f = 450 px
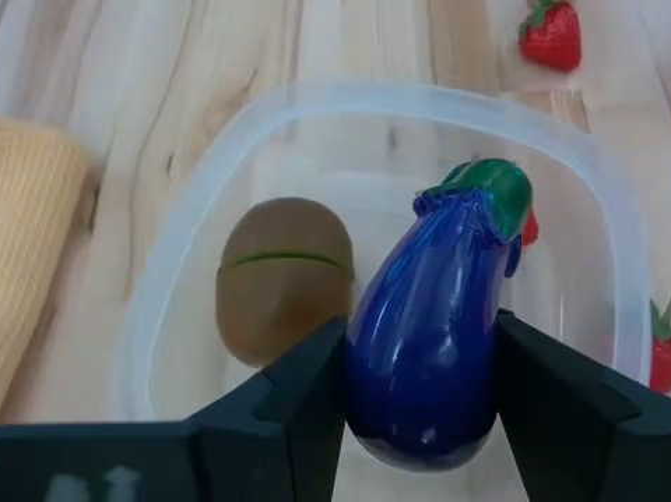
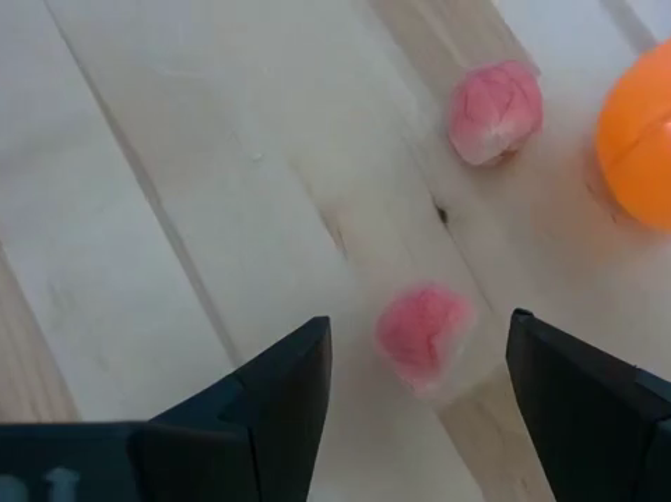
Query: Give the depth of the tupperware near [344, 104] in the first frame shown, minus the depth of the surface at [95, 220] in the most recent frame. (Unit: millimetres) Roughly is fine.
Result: 50 millimeters
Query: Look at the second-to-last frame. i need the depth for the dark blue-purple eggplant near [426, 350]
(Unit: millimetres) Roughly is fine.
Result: 80 millimeters
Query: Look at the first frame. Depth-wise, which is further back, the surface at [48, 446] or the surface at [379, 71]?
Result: the surface at [379, 71]
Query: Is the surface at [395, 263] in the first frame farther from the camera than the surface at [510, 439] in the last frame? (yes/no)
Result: no
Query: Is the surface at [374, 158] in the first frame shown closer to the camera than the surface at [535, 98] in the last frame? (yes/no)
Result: no
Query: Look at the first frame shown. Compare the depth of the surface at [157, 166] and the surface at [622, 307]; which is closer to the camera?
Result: the surface at [622, 307]
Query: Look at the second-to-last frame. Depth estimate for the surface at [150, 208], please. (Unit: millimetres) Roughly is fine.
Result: 237 millimeters
